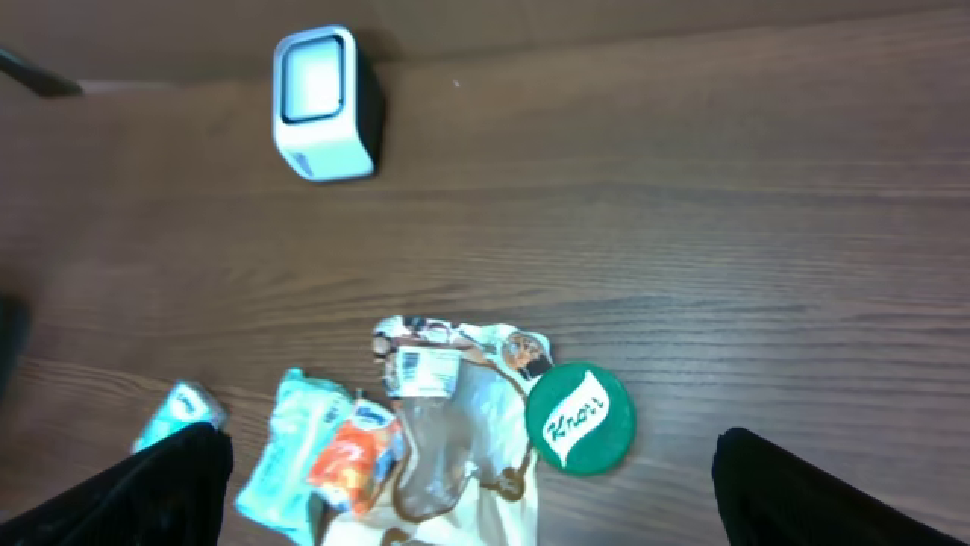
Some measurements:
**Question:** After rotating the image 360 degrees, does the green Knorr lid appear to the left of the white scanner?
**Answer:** No.

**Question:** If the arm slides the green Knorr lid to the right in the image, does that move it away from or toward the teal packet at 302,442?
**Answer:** Away from.

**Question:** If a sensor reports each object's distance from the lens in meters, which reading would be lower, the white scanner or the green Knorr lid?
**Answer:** The green Knorr lid.

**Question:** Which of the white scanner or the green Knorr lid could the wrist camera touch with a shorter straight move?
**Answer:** The green Knorr lid.

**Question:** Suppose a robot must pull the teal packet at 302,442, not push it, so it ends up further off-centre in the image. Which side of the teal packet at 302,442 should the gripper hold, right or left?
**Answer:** Left.

